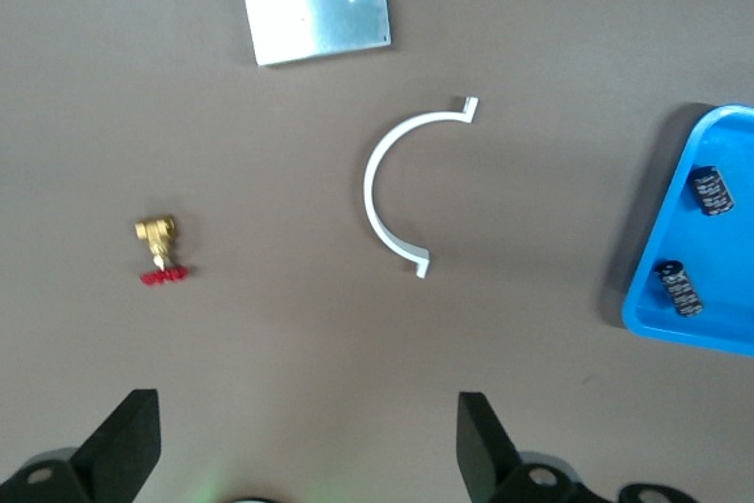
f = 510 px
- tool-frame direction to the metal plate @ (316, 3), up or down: up
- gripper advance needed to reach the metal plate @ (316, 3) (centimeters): 32.9
